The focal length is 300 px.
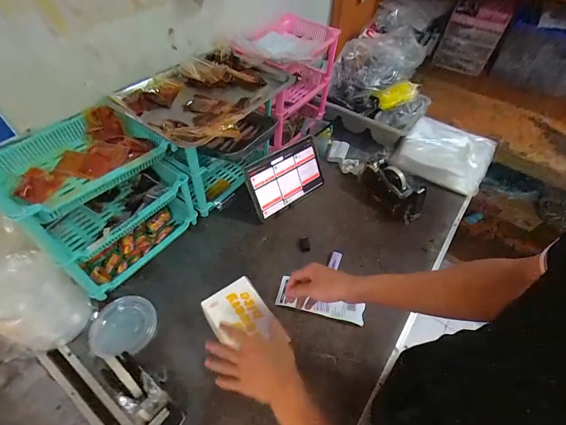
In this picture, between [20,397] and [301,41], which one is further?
[301,41]

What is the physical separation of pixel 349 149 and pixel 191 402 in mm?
830

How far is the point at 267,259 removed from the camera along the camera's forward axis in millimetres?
809

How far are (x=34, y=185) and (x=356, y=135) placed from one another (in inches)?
35.46

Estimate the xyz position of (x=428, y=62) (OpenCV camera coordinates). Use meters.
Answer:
(0.590, -0.609, 1.213)

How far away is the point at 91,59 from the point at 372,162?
71.8cm

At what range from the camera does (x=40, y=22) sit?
522mm

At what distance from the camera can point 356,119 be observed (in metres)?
1.036

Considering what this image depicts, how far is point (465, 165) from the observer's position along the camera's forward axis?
0.957 metres

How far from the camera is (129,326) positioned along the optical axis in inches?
25.84

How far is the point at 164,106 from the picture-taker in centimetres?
63.4

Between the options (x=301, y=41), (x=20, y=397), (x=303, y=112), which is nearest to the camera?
(x=20, y=397)

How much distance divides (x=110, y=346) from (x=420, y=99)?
114.5 cm

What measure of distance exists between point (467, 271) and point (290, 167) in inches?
21.26

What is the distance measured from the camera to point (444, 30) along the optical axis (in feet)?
3.779

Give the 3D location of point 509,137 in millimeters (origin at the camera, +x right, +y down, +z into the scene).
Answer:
(816, -270, 1076)

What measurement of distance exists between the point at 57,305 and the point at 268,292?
0.449m

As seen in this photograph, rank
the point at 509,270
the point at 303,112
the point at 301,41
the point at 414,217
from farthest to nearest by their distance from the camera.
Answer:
1. the point at 303,112
2. the point at 301,41
3. the point at 414,217
4. the point at 509,270

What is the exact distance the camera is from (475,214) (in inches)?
61.55

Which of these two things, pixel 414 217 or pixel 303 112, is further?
pixel 303 112

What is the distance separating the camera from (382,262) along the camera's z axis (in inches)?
31.94

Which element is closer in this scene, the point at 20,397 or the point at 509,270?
the point at 509,270

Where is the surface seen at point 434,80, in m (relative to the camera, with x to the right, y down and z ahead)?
(0.604, -0.526, 1.197)
